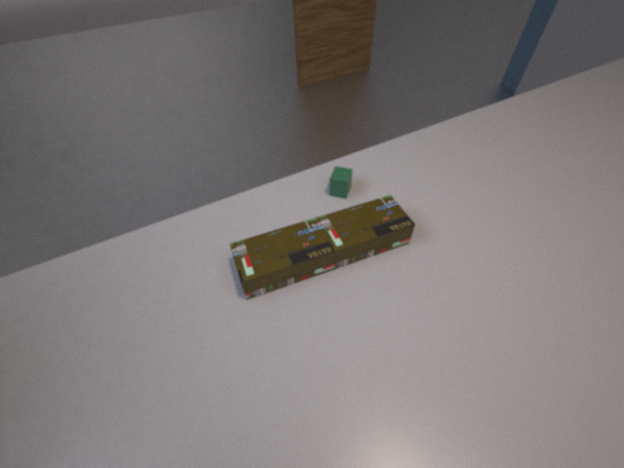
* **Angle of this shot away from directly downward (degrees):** 41
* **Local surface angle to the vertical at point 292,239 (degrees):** 90
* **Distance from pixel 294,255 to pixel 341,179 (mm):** 138
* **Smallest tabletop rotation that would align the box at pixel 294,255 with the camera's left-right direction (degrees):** 21
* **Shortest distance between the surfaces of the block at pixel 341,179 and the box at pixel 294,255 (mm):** 47
